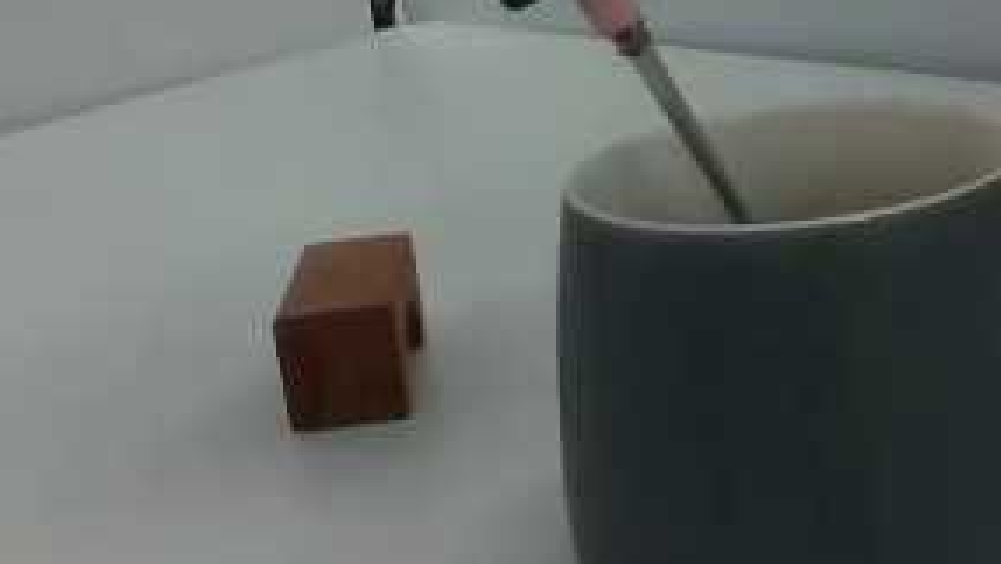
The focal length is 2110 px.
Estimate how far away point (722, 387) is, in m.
0.348
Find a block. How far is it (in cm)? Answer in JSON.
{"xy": [348, 327], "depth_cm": 54.3}
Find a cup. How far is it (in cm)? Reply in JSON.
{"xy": [838, 460], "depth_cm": 34.6}
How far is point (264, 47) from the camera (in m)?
1.060
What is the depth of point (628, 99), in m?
0.861
